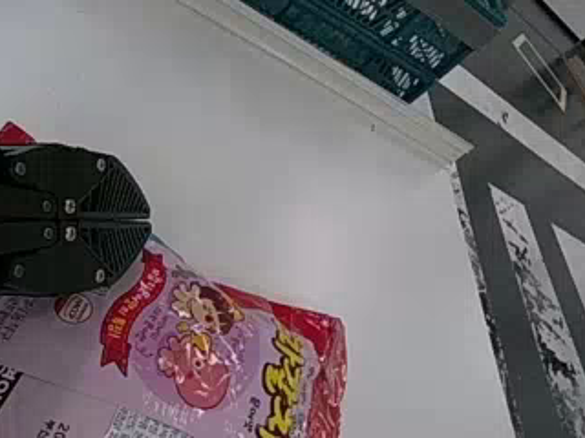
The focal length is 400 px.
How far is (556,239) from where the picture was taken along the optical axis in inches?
111.84

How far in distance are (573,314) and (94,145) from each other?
2.892 metres

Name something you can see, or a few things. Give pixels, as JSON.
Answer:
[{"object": "large yellow lettering", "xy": [286, 384]}]

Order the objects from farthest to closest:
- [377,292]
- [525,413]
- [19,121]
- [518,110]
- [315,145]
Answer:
[518,110] > [525,413] > [315,145] > [377,292] > [19,121]

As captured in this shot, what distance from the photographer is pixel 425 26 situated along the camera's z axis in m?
0.431

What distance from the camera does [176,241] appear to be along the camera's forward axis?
0.870 feet

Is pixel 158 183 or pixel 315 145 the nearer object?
pixel 158 183

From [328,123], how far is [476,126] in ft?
9.527

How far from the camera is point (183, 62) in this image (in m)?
0.349

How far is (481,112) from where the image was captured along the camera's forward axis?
10.500ft

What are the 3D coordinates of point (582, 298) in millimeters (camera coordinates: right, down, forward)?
(1860, 512, 2628)

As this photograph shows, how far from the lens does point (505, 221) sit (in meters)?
2.483

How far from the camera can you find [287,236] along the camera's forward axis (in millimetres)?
327

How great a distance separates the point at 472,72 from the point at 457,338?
147.99 inches

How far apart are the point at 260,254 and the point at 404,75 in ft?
1.058

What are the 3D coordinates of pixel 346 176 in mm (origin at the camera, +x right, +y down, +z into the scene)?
(55, -44, 412)

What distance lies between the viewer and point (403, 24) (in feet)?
1.384

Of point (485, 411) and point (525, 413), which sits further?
point (525, 413)
